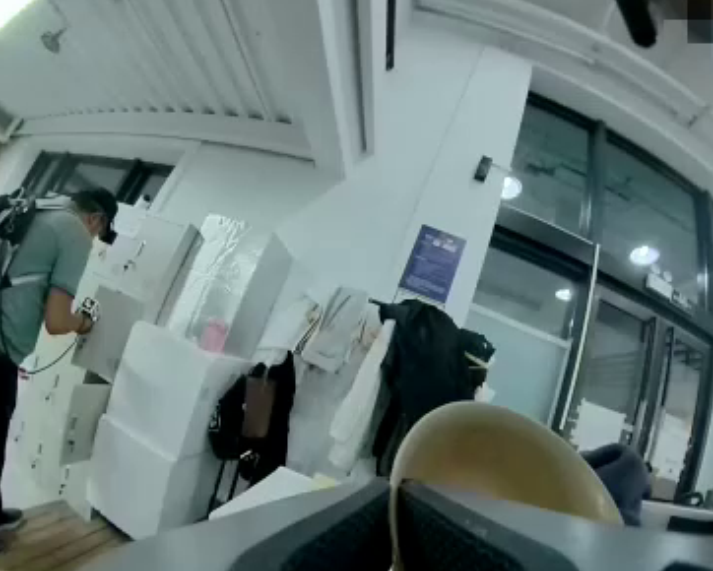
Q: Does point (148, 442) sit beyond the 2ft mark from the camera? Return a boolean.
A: true
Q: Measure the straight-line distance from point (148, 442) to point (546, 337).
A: 8.3ft
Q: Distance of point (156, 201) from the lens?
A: 6.9ft
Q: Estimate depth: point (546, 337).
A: 6.3ft
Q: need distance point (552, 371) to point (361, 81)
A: 7.5ft
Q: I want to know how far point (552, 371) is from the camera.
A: 6.0ft
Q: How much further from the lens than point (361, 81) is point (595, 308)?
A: 0.9ft
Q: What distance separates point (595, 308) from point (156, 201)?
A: 11.4ft
